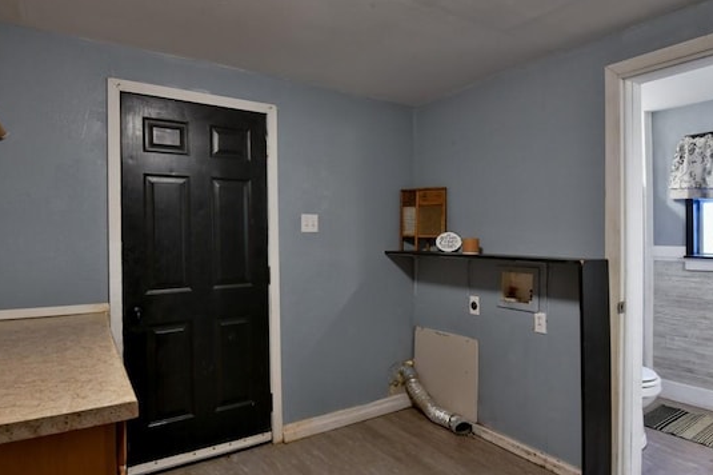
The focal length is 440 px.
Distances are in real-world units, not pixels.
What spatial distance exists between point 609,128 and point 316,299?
191cm

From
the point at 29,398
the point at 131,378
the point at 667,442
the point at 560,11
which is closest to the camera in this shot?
the point at 29,398

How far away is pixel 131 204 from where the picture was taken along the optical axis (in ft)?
7.50

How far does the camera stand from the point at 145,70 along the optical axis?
7.59ft

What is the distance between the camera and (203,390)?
2.50 metres

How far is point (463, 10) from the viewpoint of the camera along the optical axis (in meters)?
1.90

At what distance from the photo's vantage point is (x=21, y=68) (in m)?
2.03

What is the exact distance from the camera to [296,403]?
9.20ft

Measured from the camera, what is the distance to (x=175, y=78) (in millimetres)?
2395

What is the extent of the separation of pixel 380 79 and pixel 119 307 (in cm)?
196

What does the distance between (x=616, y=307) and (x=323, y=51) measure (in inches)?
76.7

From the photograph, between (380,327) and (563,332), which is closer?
(563,332)

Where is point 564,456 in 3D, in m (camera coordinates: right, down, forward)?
(1.10, 1.16, 2.36)

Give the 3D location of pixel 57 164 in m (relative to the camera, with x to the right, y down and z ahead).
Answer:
(-1.42, -0.34, 2.11)

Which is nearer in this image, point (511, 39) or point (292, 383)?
point (511, 39)

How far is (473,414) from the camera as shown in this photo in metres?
2.85

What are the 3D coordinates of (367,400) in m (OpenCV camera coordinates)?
(0.07, 1.14, 3.11)

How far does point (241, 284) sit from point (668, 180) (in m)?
3.35

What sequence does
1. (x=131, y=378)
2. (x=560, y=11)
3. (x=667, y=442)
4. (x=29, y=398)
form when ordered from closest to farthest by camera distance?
(x=29, y=398)
(x=560, y=11)
(x=131, y=378)
(x=667, y=442)

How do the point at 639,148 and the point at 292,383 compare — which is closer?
the point at 639,148

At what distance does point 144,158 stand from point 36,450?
5.63 ft

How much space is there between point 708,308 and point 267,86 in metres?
3.50

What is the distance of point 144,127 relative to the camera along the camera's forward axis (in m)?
2.32
